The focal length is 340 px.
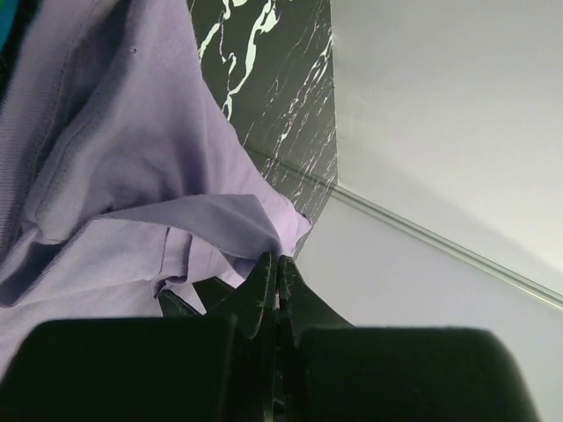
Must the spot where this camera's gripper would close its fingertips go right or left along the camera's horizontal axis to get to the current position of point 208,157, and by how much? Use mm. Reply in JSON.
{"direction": "left", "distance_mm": 39}

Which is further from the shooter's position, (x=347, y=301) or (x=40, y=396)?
(x=347, y=301)

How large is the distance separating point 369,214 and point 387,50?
0.680 meters

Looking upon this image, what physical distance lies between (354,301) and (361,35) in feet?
2.498

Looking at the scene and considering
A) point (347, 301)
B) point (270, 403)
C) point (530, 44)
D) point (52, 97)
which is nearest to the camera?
point (270, 403)

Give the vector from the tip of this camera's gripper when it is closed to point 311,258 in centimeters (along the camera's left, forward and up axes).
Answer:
(-8.5, 83.1, -10.8)

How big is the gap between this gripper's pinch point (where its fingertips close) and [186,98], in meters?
0.082

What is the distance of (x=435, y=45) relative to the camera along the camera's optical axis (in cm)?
28.0

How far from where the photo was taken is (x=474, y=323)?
34.86 inches

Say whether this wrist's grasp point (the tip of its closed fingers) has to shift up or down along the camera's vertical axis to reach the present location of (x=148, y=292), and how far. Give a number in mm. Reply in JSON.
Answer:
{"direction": "down", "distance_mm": 33}

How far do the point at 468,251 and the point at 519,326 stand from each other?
0.223 meters

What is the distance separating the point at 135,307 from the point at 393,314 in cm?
83.5

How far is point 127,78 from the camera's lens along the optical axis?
117 mm

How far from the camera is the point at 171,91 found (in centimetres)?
14.5

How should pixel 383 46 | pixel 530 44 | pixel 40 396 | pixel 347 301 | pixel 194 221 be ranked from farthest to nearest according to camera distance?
pixel 347 301
pixel 383 46
pixel 530 44
pixel 194 221
pixel 40 396

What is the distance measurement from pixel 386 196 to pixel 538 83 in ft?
1.846

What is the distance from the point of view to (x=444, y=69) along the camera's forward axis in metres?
0.301

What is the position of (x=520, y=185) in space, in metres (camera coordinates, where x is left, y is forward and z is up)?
(-0.293, 0.419, 0.036)

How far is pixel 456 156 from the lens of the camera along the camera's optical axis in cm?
44.3

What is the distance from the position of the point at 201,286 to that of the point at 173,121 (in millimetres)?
152

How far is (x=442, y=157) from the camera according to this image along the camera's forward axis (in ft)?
1.535

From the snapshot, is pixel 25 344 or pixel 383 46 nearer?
pixel 25 344

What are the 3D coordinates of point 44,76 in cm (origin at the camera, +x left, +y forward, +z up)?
(7.7, 11.0, 4.5)

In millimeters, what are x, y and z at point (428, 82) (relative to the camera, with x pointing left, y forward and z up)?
(-142, 330, 128)

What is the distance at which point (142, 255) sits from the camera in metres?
0.185

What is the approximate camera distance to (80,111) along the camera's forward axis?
12.2cm

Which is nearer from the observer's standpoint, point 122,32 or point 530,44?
point 122,32
